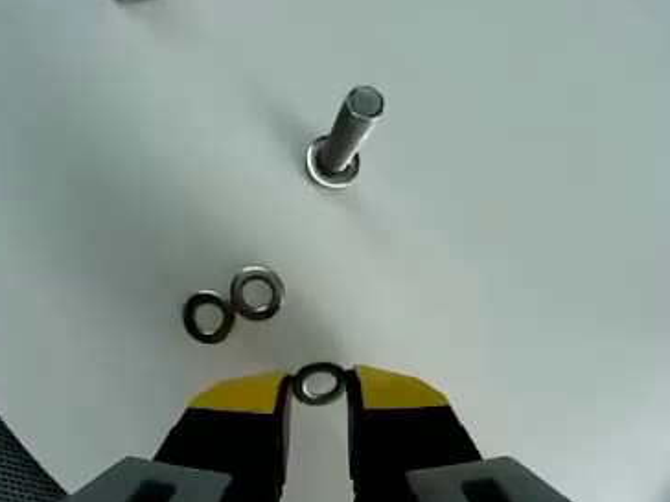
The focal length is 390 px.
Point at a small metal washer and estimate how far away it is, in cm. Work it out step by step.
Pixel: (254, 273)
Edge pixels: (231, 294), (284, 294)
Apparent span = 284 − 231 = 53 px
Physical span ≈ 2.0 cm
Distance = focal length × physical span / apparent span = 390 × 2.0 / 53 = 14.7 cm
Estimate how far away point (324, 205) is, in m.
0.148
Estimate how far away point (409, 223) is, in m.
0.149
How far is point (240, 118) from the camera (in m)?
0.150
